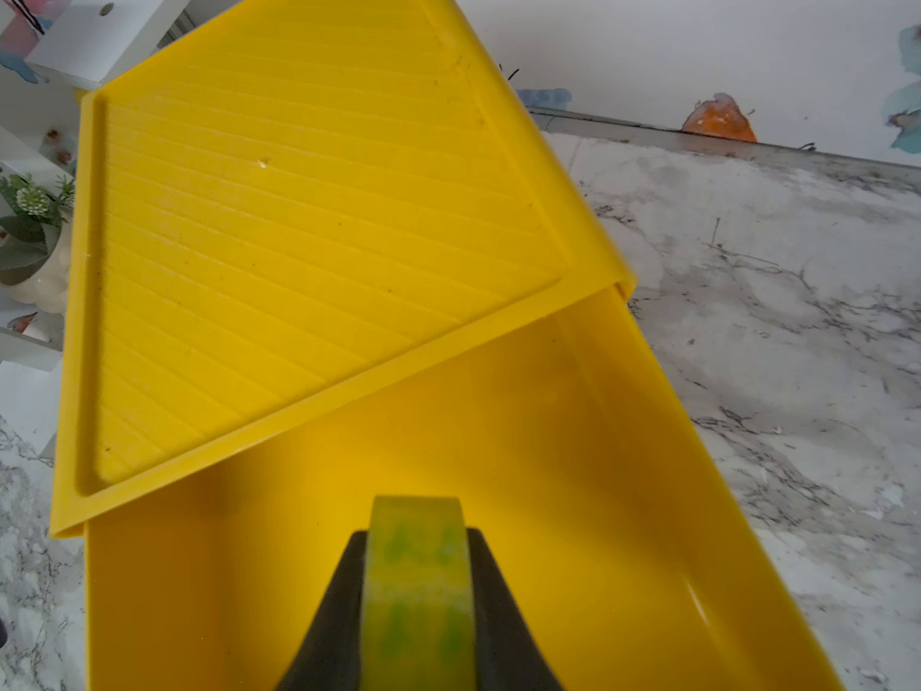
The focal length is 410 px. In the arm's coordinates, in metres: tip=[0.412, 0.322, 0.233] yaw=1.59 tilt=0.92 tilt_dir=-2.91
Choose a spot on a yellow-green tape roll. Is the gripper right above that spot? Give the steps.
Yellow-green tape roll: at (415, 598)
Spot straight below the gripper: (407, 557)
Gap right in the picture ~ 0.009 m
Gap up in the picture ~ -0.004 m
Picture right, in the arm's axes = (cos(yaw), sin(yaw)) = (cos(1.59), sin(1.59)) = (-0.019, 1.000)
Picture up, in the arm's axes = (-sin(yaw), cos(yaw)) = (-1.000, -0.019)
Move = gap right * picture right + gap up * picture up = 0.009 * (-0.019, 1.000) + (-0.004) * (-1.000, -0.019) = (0.004, 0.009) m
Target = tip + move = (0.412, 0.322) + (0.004, 0.009) = (0.416, 0.331) m
Distance to move = sqrt(0.004**2 + 0.009**2) = 0.010 m
Lined up (within 0.02 m)? 0.010 < 0.02, so yes
